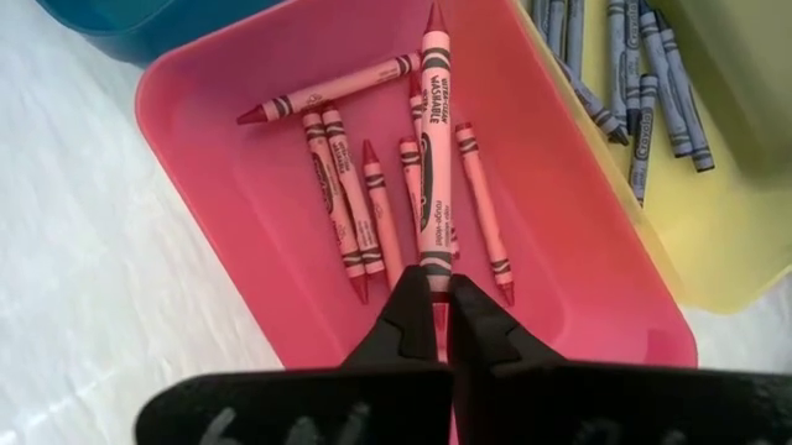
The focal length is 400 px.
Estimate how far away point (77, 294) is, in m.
0.178
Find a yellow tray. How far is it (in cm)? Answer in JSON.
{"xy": [713, 221], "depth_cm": 21.7}
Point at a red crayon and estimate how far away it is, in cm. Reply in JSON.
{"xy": [312, 119], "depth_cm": 18.3}
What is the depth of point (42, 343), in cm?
17.3
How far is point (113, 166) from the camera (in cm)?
18.7
